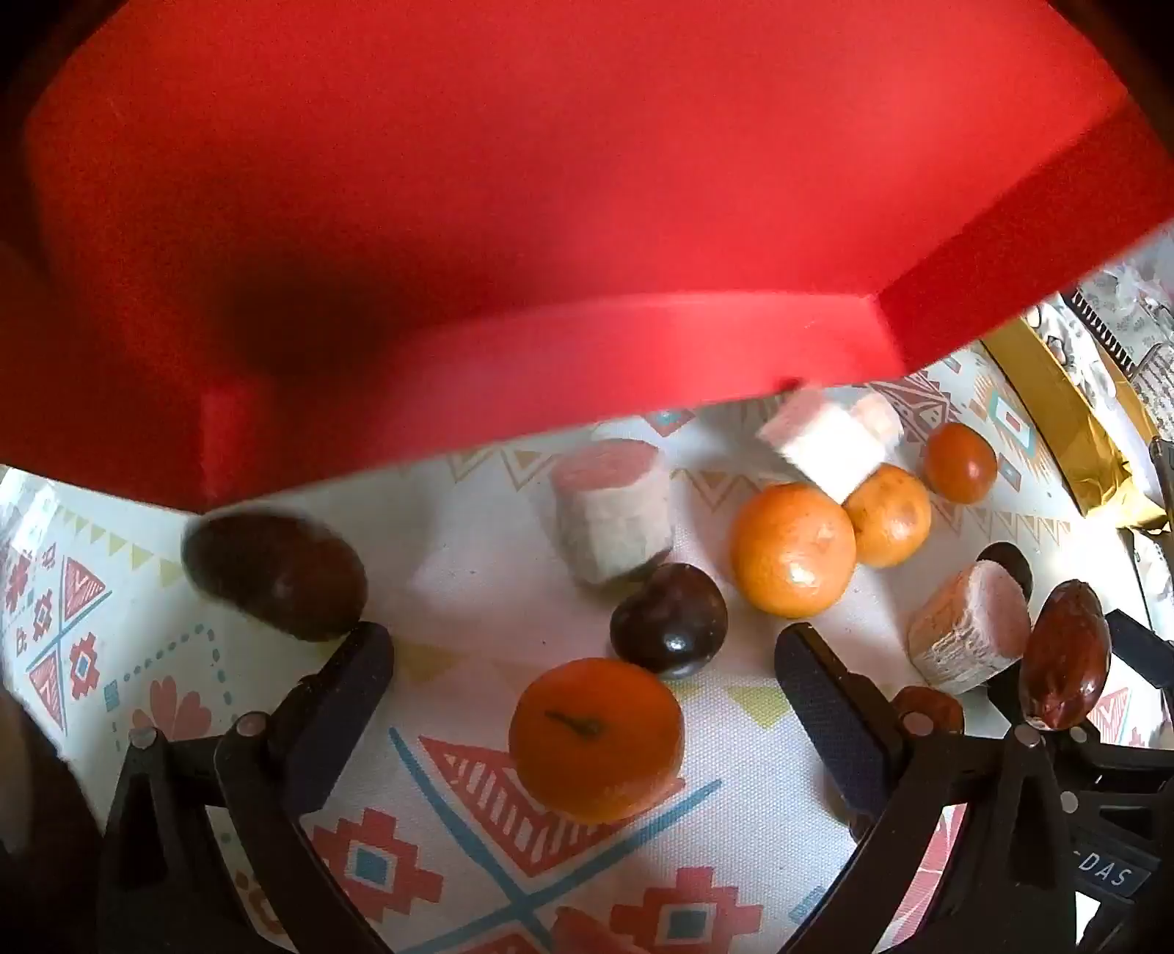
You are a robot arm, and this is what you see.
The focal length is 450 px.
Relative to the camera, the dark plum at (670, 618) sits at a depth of 9.6 centimetres.
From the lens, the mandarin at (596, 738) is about 7.3 centimetres away.
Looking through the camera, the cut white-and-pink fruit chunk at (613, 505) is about 9.9 centimetres away.
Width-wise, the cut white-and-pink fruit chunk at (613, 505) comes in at 2.8 centimetres.
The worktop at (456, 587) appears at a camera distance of 12.4 centimetres.
